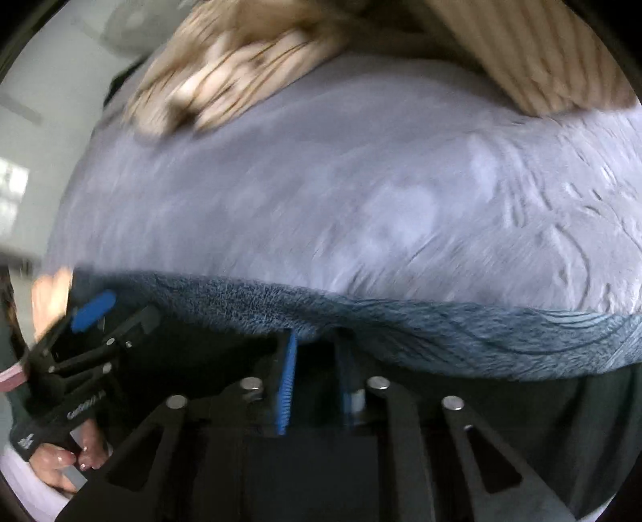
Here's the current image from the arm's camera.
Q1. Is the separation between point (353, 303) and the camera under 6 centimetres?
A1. no

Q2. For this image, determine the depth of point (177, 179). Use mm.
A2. 203 millimetres

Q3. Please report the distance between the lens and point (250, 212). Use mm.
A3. 165 millimetres

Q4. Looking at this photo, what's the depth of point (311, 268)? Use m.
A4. 0.141 metres

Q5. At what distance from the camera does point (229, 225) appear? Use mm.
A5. 169 millimetres

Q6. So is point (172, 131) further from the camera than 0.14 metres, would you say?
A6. yes

